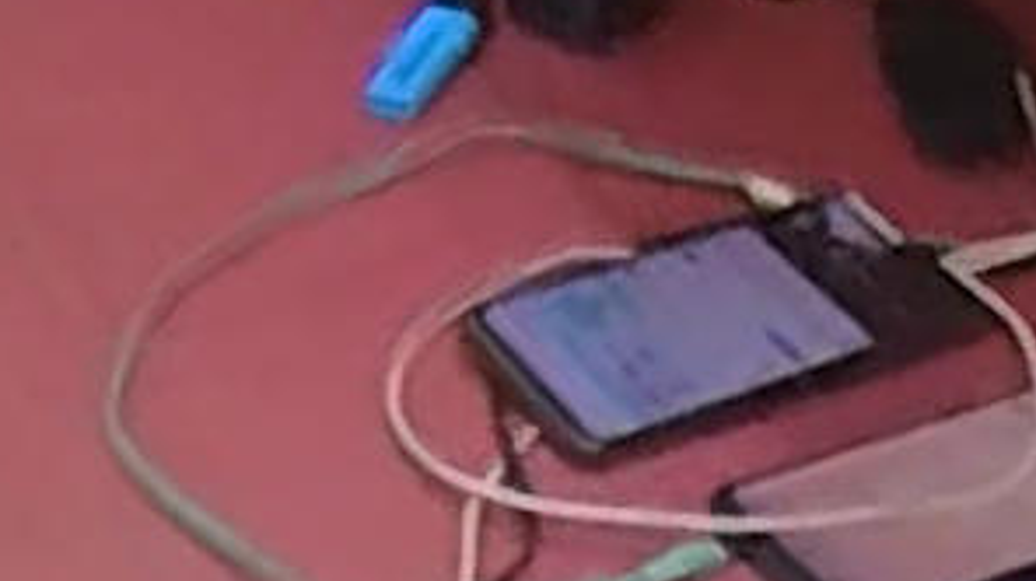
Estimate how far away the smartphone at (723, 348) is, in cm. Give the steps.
Edges: (505, 394), (933, 250)
Real size parallel to the image plane ≈ 15.4 cm
Size in the image = √((933 - 505)² + (394 - 250)²) = 452 px
Focal length ≈ 2530 px
Distance from the camera = focal length · real size / size in the image = 2530 · 15.4 / 452 = 86.2 cm
